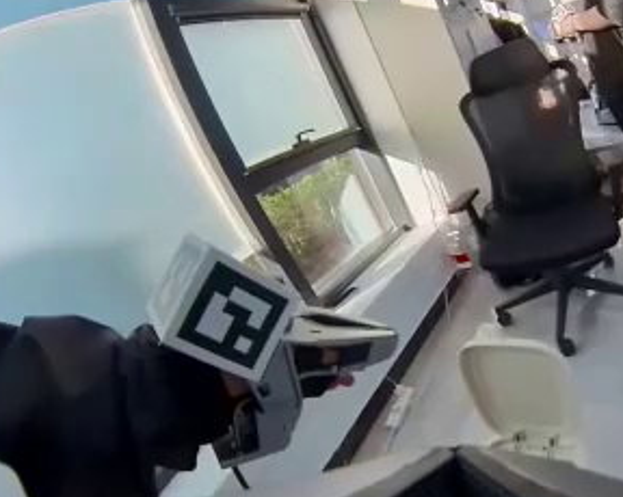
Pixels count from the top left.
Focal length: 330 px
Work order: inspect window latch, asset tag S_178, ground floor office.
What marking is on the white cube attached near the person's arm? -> It has a black and white square pattern, like a fiducial marker.
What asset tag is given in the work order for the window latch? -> The asset tag given is S_178.
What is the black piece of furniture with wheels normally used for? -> It is normally used for sitting on, such as while working at a desk.
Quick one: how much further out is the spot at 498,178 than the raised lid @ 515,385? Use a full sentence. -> The front-to-back separation from the raised lid @ 515,385 back to the spot at 498,178 is 2.7 feet.
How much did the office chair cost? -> The photo doesn't show the chair's price, so I can't tell.
